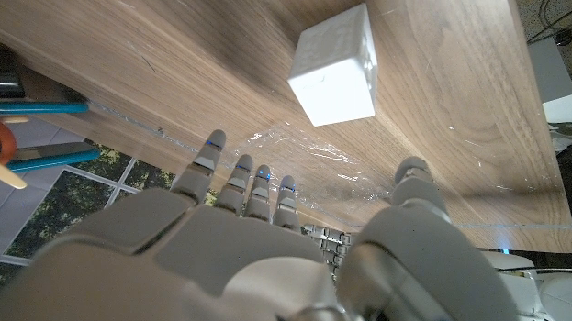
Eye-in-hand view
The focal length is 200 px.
Input: how far away is pixel (515, 41) from the camera in this shot
[A] 26.2 centimetres
[B] 8.3 centimetres
[C] 46.5 centimetres
[D] 14.7 centimetres
Output: [D]
Input: how far away is pixel (111, 86) from the camera in this shot
[A] 31.2 centimetres
[B] 17.1 centimetres
Output: [A]
Input: how far away is pixel (241, 44) from the camera in this shot
[A] 5.2 centimetres
[B] 39.6 centimetres
[C] 20.0 centimetres
[D] 10.2 centimetres
Output: [C]
